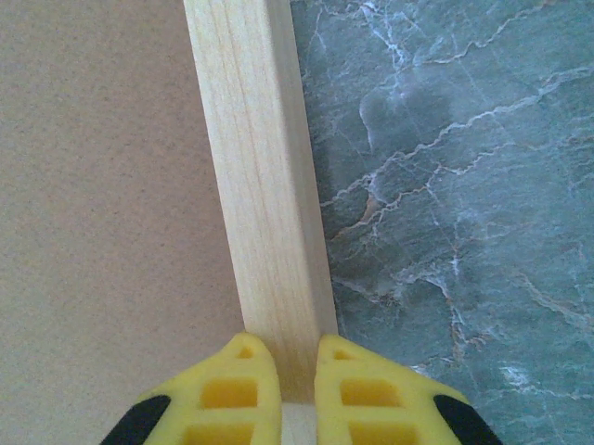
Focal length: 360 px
Q1. If I'm looking through this camera, how far away is pixel <109, 293>? Reply in plain English.
A1. In this image, the depth of pixel <109, 293> is roughly 5.1 inches.

Q2. Give the depth of pixel <452, 31> relative to the camera. Reply in plain English.
A2. Relative to the camera, pixel <452, 31> sits at a depth of 3.5 inches.

Q3. How far does the camera sit from pixel <508, 102>? Reply in plain English.
A3. From where the picture was taken, pixel <508, 102> is about 3.5 inches away.

